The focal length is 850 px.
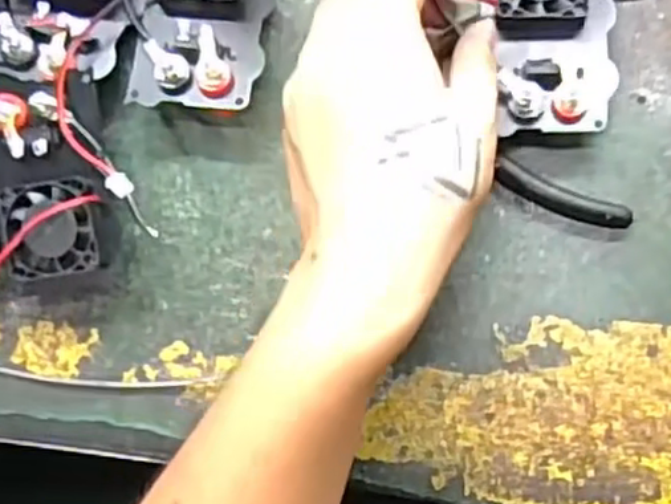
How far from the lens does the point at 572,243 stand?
1.228 ft

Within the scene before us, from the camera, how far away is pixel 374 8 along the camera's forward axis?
1.039 ft

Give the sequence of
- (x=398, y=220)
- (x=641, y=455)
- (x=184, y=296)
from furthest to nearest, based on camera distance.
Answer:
1. (x=184, y=296)
2. (x=641, y=455)
3. (x=398, y=220)

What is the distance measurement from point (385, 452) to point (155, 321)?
4.84 inches

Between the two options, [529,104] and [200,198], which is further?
[200,198]

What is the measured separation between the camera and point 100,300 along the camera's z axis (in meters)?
0.416

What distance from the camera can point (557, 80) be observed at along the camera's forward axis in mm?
358

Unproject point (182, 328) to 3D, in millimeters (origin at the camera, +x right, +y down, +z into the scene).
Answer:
(-69, 36, 407)

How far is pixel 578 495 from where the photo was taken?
0.356 metres

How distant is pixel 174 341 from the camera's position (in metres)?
0.406

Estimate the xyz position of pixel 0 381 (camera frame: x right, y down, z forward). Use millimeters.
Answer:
(-154, 62, 421)

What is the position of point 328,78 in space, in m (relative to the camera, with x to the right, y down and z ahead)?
(-0.001, -0.061, 0.316)

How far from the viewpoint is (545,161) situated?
380 millimetres

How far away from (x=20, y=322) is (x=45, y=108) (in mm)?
103

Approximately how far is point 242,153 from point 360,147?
0.408ft

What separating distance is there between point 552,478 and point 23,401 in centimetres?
24.8

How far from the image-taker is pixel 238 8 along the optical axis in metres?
0.404

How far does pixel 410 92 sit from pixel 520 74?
84 millimetres

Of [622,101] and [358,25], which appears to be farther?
[622,101]

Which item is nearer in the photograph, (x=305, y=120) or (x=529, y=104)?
(x=305, y=120)

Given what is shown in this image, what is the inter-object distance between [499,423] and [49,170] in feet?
0.736

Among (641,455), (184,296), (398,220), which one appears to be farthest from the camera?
(184,296)

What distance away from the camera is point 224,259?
40.7 cm
